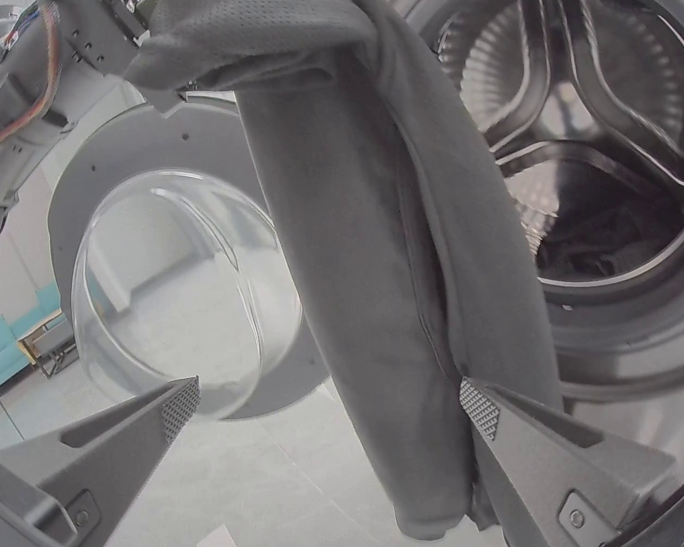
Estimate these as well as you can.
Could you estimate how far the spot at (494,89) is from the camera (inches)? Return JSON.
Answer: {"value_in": 14.4}
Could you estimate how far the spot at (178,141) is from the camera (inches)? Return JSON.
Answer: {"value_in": 9.8}
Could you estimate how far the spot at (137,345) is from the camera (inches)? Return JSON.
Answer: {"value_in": 13.2}
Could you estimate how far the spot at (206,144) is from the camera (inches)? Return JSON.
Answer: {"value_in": 10.0}
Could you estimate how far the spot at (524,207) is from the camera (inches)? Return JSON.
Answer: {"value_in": 18.2}
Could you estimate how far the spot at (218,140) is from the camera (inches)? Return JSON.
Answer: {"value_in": 10.0}
